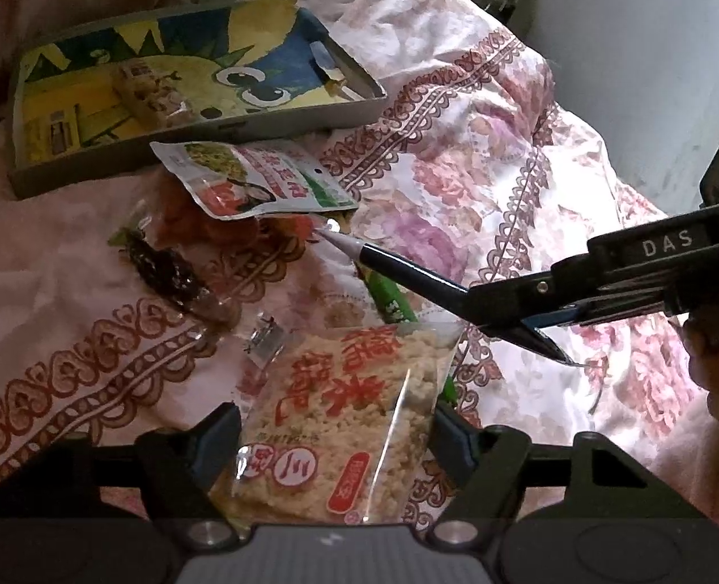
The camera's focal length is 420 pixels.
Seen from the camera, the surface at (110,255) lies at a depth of 8.9 in.
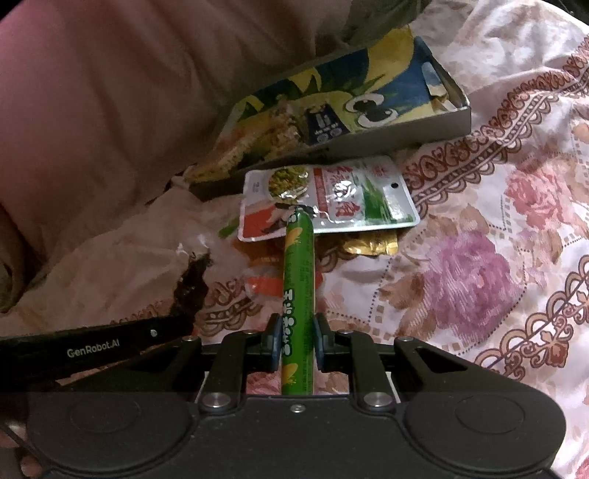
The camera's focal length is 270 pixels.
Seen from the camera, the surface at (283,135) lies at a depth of 12.0 in.
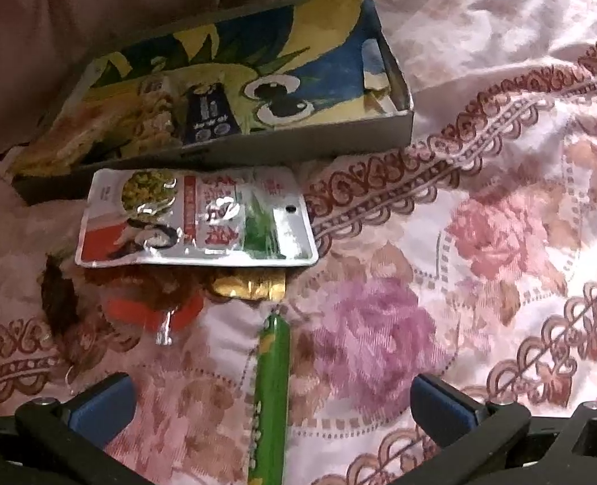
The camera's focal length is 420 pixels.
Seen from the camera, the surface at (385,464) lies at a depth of 7.8 in.
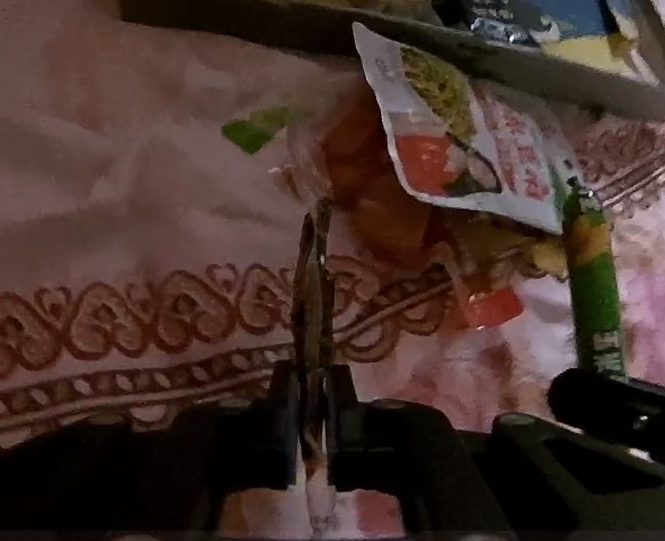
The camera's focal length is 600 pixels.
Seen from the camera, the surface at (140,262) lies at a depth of 7.9 in.
